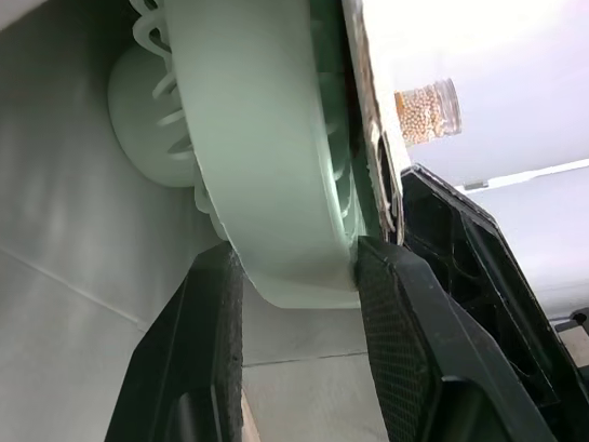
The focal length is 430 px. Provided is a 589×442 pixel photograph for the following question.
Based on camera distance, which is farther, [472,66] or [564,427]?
[472,66]

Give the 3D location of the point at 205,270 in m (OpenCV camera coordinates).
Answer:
(-0.016, 0.009, 0.077)

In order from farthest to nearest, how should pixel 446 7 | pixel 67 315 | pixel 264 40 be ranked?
pixel 446 7 → pixel 67 315 → pixel 264 40

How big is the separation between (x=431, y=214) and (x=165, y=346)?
0.269 ft

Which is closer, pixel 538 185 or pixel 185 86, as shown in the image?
pixel 185 86

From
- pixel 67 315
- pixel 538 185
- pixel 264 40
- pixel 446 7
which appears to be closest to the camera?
pixel 264 40

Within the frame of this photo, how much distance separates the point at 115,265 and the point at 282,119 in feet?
0.263

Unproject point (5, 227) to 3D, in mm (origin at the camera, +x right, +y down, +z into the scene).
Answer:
(-66, 1, 94)

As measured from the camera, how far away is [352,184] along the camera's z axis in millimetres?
85

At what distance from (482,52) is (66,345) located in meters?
0.866

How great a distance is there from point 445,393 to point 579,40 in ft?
2.867

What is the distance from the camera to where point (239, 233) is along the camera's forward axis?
0.278ft

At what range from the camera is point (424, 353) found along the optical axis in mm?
63

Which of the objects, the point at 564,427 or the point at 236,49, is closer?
the point at 236,49

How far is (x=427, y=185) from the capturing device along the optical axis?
118 millimetres

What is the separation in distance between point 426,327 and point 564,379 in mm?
71

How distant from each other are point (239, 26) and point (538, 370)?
0.365ft

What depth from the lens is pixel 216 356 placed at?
0.206 feet

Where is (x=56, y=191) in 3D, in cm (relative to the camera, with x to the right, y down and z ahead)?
(-6.2, -0.8, 10.8)

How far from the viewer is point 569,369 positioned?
111 millimetres

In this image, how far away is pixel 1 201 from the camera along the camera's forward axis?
0.093m

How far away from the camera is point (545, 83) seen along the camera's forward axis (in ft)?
2.674

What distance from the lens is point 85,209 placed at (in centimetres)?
11.7
